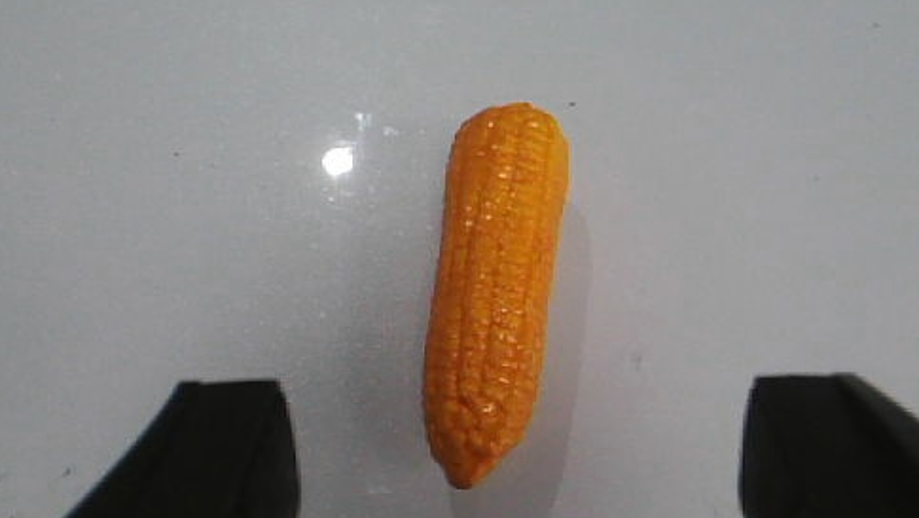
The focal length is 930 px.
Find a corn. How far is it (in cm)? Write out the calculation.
Location: (508, 167)
Endpoints: (462, 488), (518, 103)
Span in pixels = √((518 - 462)² + (488 - 103)²) = 389 px
True span ≈ 13.4 cm
Depth = focal length × true span / span in pixels = 930 × 13.4 / 389 = 32.0 cm
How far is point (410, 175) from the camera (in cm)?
37.2
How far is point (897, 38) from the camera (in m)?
0.40
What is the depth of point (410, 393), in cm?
32.9
